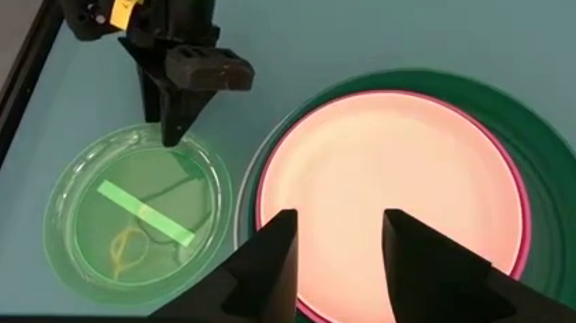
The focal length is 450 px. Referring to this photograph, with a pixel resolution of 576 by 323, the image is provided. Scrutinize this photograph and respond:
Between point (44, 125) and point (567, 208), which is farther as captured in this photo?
point (44, 125)

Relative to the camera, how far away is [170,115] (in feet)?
1.164

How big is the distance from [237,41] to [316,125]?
0.146 metres

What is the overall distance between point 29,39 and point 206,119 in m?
0.220

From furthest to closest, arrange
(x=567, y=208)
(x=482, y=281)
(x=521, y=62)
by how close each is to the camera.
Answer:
(x=521, y=62), (x=567, y=208), (x=482, y=281)

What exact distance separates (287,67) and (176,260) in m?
0.204

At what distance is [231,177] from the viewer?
0.387 metres

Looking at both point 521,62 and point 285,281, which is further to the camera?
point 521,62

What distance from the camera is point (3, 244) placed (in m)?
0.375

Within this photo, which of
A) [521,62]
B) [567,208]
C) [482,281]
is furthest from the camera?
[521,62]

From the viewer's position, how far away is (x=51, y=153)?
413 mm

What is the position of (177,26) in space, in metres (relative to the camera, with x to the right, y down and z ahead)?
(-0.080, -0.099, 0.322)

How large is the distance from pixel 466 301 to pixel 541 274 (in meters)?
0.288

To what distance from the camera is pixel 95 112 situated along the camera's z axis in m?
0.429

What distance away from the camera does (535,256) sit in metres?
0.308

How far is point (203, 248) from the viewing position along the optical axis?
0.359m

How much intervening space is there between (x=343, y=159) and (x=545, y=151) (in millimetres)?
162

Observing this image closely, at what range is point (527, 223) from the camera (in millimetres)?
306

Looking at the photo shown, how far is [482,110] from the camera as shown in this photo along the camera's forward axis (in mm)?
371

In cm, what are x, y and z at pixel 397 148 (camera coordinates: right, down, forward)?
(8.9, -1.1, 36.0)

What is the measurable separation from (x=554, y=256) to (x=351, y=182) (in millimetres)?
153

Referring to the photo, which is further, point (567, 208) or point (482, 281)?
point (567, 208)

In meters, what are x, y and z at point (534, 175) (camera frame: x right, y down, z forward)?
(0.192, 0.011, 0.340)
